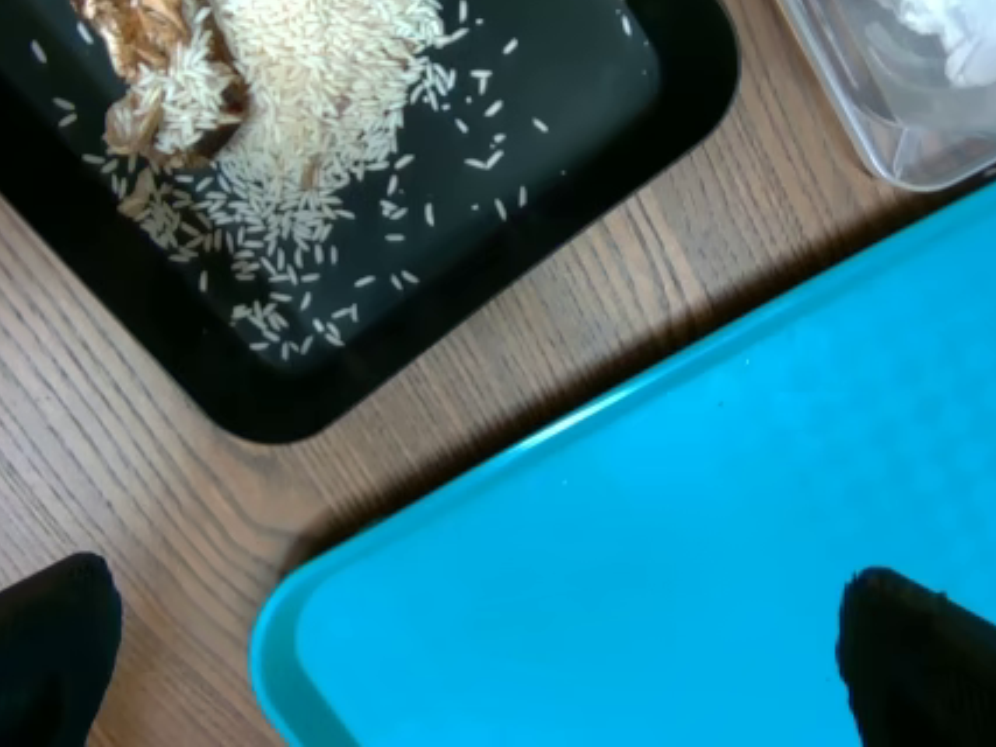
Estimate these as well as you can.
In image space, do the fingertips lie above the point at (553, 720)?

Yes.

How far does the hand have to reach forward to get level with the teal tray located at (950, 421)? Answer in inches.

The teal tray located at (950, 421): 6.6 inches.

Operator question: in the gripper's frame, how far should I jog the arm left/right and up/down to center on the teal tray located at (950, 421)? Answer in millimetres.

Move the gripper 175 millimetres to the right and 83 millimetres down.

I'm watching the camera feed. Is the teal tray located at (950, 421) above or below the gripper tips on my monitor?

The teal tray located at (950, 421) appears above the gripper tips in the image.

